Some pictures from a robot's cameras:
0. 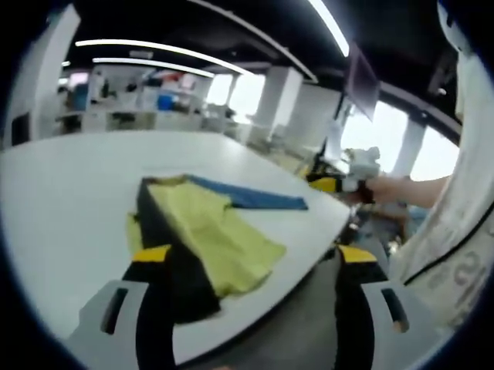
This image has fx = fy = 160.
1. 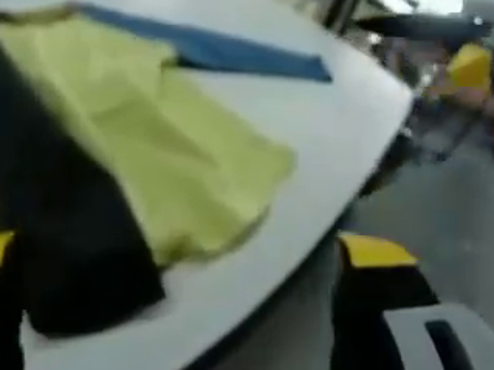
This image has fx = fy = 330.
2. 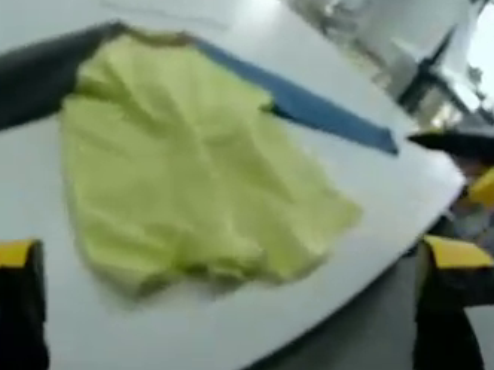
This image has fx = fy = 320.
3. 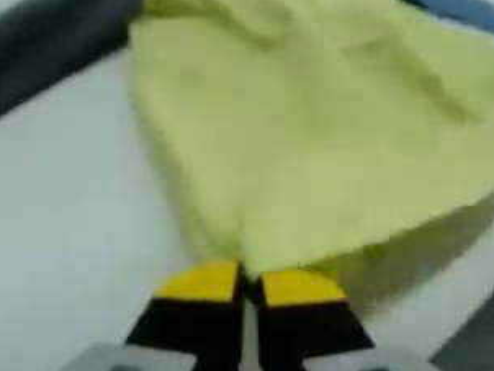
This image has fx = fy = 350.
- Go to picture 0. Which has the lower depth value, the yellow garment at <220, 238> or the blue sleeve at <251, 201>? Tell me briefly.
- Looks like the yellow garment.
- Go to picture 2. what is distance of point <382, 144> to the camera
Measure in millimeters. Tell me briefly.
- Somewhere near 575 millimeters.
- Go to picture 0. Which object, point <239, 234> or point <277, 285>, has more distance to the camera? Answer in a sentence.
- Point <239, 234> is the farther one.
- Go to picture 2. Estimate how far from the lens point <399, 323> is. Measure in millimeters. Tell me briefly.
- Looks like 301 millimeters.
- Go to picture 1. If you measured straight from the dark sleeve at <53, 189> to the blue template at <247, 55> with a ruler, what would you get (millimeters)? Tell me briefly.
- Approximately 390 millimeters.
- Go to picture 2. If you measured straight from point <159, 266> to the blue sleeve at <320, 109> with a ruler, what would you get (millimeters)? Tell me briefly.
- Roughly 433 millimeters.
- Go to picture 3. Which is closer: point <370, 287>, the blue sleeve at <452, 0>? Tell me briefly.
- Point <370, 287>, I think.
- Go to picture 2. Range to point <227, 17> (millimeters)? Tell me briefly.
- 665 millimeters from the camera.
